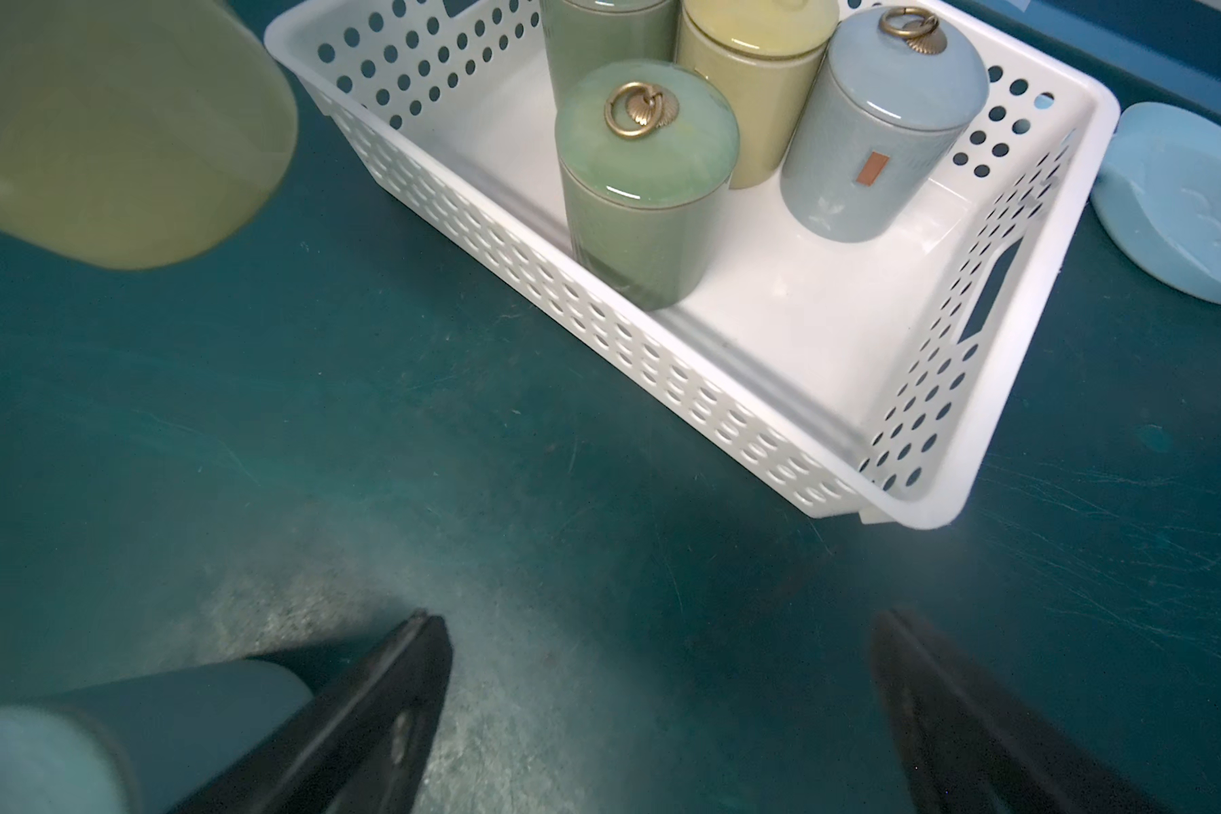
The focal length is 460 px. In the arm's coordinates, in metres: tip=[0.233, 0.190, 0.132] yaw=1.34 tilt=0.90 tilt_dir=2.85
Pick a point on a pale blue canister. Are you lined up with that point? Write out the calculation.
Pale blue canister: at (898, 94)
Where the gripper would land if it went straight down: (630, 632)
Error right in the image ≈ 0.116 m
Error up in the image ≈ 0.217 m
Image right, in the arm's axes = (cos(yaw), sin(yaw)) = (cos(1.34), sin(1.34)) = (0.229, 0.973)
Image up, in the arm's axes = (-sin(yaw), cos(yaw)) = (-0.973, 0.229)
Move = error right × image right + error up × image up = 0.116 × (0.229, 0.973) + 0.217 × (-0.973, 0.229) = (-0.185, 0.163) m
Goal = tip + move = (0.233, 0.190) + (-0.185, 0.163) = (0.048, 0.353) m
Length of the move = √((-0.185)² + 0.163²) = 0.247 m
Lined up (within 0.02 m)? 0.247 ≥ 0.02, so no
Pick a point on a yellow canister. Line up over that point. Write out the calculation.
Yellow canister: at (754, 43)
Where the gripper would land if it went straight down: (630, 632)
Error right in the image ≈ 0.049 m
Error up in the image ≈ 0.244 m
Image right, in the arm's axes = (cos(yaw), sin(yaw)) = (cos(1.34), sin(1.34)) = (0.229, 0.973)
Image up, in the arm's axes = (-sin(yaw), cos(yaw)) = (-0.973, 0.229)
Move = error right × image right + error up × image up = 0.049 × (0.229, 0.973) + 0.244 × (-0.973, 0.229) = (-0.226, 0.104) m
Goal = tip + move = (0.233, 0.190) + (-0.226, 0.104) = (0.007, 0.294) m
Length of the move = √((-0.226)² + 0.104²) = 0.249 m
Lined up to begin with (within 0.02 m)? 0.249 ≥ 0.02, so no
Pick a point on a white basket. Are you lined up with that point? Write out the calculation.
White basket: at (817, 358)
Where the gripper would land if it went straight down: (630, 632)
Error right in the image ≈ 0.105 m
Error up in the image ≈ 0.136 m
Image right, in the arm's axes = (cos(yaw), sin(yaw)) = (cos(1.34), sin(1.34)) = (0.229, 0.973)
Image up, in the arm's axes = (-sin(yaw), cos(yaw)) = (-0.973, 0.229)
Move = error right × image right + error up × image up = 0.105 × (0.229, 0.973) + 0.136 × (-0.973, 0.229) = (-0.108, 0.133) m
Goal = tip + move = (0.233, 0.190) + (-0.108, 0.133) = (0.125, 0.323) m
Length of the move = √((-0.108)² + 0.133²) = 0.171 m
Lined up (within 0.02 m)? 0.171 ≥ 0.02, so no
